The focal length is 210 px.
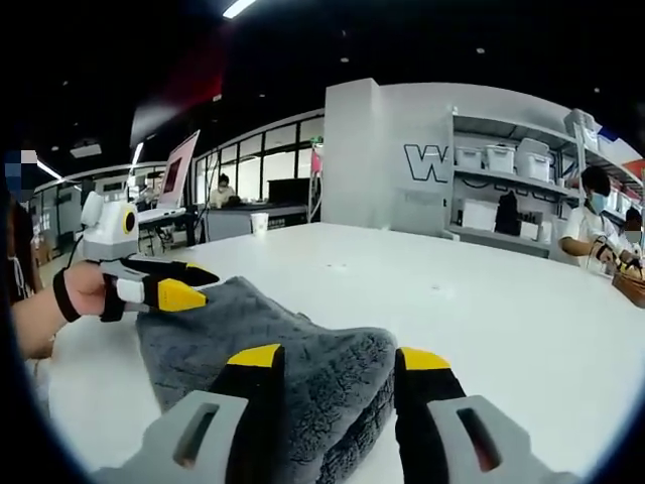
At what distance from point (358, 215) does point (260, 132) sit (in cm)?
330.8

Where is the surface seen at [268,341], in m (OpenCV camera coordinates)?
(-0.053, 0.071, 0.155)

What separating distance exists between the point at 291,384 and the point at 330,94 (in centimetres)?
321.4

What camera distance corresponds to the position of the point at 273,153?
13.021 ft

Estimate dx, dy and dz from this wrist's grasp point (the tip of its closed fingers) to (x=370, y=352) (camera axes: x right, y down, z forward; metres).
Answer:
(0.011, 0.006, -0.008)

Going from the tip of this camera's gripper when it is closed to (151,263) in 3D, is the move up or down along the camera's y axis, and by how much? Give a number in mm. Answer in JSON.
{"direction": "up", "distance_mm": 41}

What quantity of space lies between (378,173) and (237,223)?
5.840 ft

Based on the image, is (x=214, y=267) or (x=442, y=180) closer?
(x=214, y=267)

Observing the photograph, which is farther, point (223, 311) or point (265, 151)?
point (265, 151)

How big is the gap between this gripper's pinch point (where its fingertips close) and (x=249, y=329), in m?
0.094

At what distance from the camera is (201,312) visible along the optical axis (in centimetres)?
17.1

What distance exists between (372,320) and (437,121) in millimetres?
2719

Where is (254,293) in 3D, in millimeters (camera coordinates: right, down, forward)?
(-88, 46, 220)

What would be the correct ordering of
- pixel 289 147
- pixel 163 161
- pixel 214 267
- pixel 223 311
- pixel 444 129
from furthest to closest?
pixel 163 161
pixel 289 147
pixel 444 129
pixel 214 267
pixel 223 311

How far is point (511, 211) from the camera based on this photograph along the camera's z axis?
5.183ft

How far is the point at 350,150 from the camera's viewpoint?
96.34 inches

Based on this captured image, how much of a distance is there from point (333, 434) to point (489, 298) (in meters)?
0.375

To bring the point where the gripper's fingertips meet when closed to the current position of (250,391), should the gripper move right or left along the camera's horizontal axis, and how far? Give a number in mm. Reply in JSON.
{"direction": "left", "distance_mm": 40}

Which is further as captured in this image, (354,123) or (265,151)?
(265,151)

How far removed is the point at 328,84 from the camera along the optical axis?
2431 mm

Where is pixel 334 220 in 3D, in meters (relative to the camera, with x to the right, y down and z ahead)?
(-0.008, -0.422, 2.779)

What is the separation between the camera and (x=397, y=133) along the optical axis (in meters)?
2.321

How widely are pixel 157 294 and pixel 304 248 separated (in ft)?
1.639

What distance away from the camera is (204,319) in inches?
6.47

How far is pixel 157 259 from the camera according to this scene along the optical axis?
20.5 centimetres

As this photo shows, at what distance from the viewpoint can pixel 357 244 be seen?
69.1 centimetres

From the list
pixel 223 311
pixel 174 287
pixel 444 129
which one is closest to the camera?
pixel 174 287
